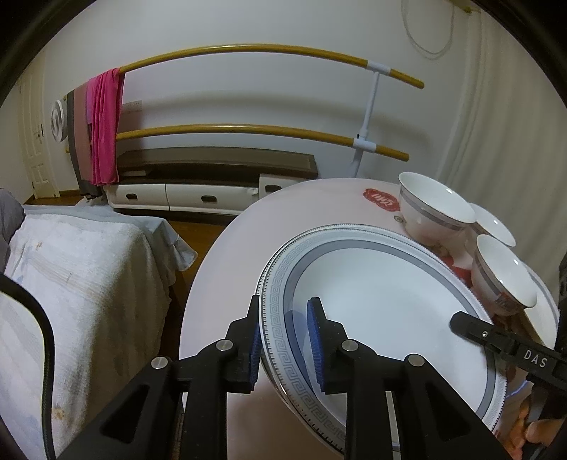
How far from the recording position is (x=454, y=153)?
1.103m

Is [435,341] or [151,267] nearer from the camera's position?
[435,341]

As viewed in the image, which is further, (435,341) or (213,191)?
(213,191)

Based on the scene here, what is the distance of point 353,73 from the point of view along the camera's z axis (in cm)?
94.9

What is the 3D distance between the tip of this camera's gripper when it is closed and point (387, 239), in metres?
0.129

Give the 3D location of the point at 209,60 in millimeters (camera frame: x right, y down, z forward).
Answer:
(-462, -1169, 983)

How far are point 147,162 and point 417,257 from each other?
1.597 metres

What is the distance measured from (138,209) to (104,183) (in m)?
0.372

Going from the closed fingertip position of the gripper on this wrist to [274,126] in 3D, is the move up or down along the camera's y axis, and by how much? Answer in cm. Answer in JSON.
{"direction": "up", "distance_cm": 63.3}

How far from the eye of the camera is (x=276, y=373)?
0.294 ft

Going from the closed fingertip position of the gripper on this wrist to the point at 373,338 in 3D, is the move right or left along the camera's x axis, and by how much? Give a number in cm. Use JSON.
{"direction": "right", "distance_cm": 7.5}

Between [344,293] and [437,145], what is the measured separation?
152.0cm

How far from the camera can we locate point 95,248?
18.80 inches

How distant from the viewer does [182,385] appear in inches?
2.60

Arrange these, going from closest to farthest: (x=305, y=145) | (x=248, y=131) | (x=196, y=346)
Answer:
(x=196, y=346), (x=248, y=131), (x=305, y=145)

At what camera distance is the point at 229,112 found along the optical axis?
1.233 metres

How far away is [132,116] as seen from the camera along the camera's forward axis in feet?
4.089

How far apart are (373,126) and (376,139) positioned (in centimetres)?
8.6

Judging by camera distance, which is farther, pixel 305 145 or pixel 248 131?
pixel 305 145

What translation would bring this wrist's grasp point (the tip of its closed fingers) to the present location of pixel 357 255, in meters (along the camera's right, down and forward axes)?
(0.066, -0.029, 0.064)

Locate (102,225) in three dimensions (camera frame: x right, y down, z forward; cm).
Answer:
(-57.8, -7.4, 54.7)

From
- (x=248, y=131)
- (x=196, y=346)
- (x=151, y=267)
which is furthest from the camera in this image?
(x=248, y=131)

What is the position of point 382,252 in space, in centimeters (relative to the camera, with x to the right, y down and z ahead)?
(9.3, 0.4, 20.0)

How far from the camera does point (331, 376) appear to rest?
0.070 meters

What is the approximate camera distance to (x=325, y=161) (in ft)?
4.522

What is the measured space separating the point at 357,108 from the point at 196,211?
1206 mm

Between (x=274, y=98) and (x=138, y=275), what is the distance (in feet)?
3.912
